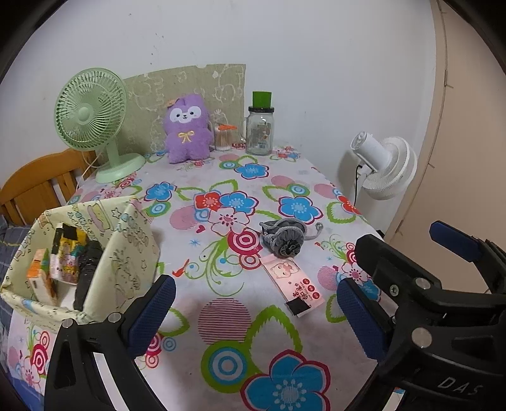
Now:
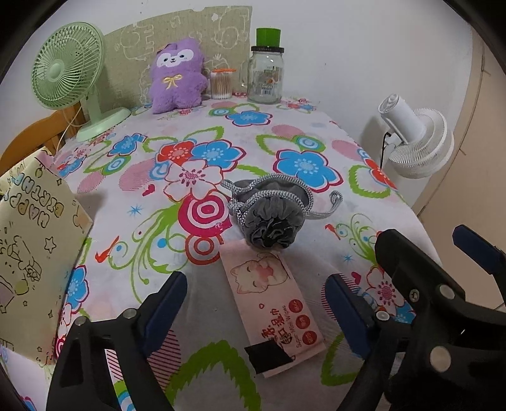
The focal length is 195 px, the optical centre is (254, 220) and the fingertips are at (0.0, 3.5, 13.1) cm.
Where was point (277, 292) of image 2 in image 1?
[296, 276]
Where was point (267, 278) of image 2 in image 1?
[289, 270]
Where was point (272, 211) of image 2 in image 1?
[289, 236]
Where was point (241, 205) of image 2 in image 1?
[272, 235]
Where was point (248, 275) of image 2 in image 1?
[279, 270]
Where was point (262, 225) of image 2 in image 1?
[284, 244]
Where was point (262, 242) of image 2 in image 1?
[285, 252]
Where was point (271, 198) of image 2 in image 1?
[288, 230]
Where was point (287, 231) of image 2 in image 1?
[297, 246]
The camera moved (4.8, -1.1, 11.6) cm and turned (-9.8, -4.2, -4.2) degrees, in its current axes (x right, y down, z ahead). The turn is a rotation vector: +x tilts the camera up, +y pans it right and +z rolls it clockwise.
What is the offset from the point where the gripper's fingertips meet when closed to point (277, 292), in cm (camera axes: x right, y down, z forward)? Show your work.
Same point in image 1: (296, 276)
Lens distortion: small
Corrected for the turn = (296, 276) rotated by (9.8, 4.2, 4.2) degrees = (307, 245)
Parallax in y = 245 - 292 = -47 px
Pixels from centre = 245 - 220 = 25 px
Depth = (focal length * move down - pixels from centre * move ahead) / parallax = (195 * (-1.1) - 25 * 11.6) / (-47) = (-214.5 - 290) / (-47) = -504.5 / (-47) = 10.7 cm
Right of the camera ≈ 1.3 cm
Down from the camera ≈ 4.1 cm
Offset = (right, down, depth) - fingertips = (1.3, 4.1, 10.7) - (0.0, 3.5, 13.1) = (1.3, 0.6, -2.4) cm
Is that point where the fingertips would close? yes
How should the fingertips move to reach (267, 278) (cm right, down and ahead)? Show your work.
Same point in image 1: (289, 270)
Lens distortion: small
Corrected for the turn = (289, 270) rotated by (9.8, 4.2, 4.2) degrees = (300, 239)
Parallax in y = 239 - 278 = -39 px
Pixels from centre = 239 - 220 = 19 px
Depth = (focal length * move down - pixels from centre * move ahead) / parallax = (195 * (-1.1) - 19 * 11.6) / (-39) = (-214.5 - 220.4) / (-39) = -434.9 / (-39) = 11.2 cm
Right of the camera = (x - centre x) * depth / focal length = (267 - 254) * 11.2 / 195 = 0.7 cm
Down from the camera = (y - centre y) * depth / focal length = (278 - 220) * 11.2 / 195 = 3.3 cm
Offset = (right, down, depth) - fingertips = (0.7, 3.3, 11.2) - (0.0, 3.5, 13.1) = (0.7, -0.2, -1.9) cm
Is that point where the fingertips would close? yes
